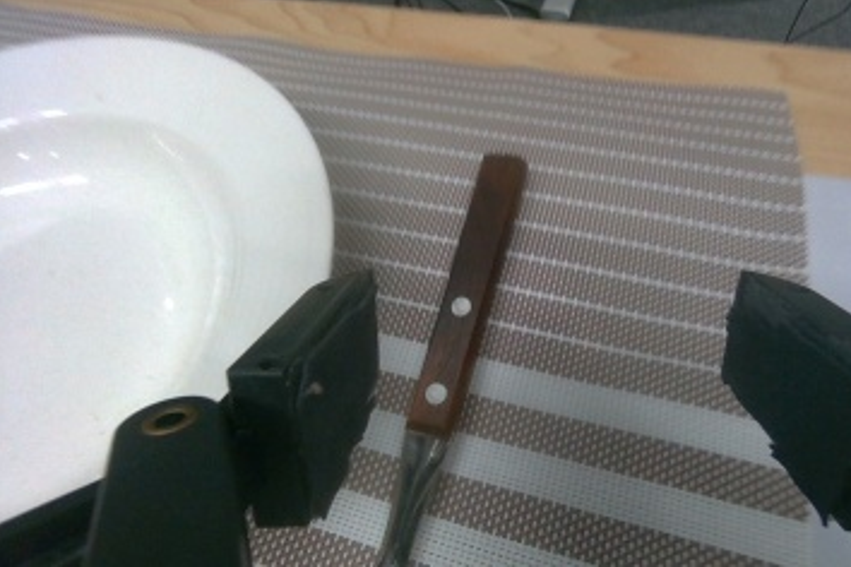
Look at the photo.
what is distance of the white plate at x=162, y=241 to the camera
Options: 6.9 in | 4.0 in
6.9 in
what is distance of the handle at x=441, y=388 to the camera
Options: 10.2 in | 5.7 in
5.7 in
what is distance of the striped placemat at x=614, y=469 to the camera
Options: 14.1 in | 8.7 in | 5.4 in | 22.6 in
5.4 in
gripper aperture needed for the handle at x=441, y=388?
0.5 in.
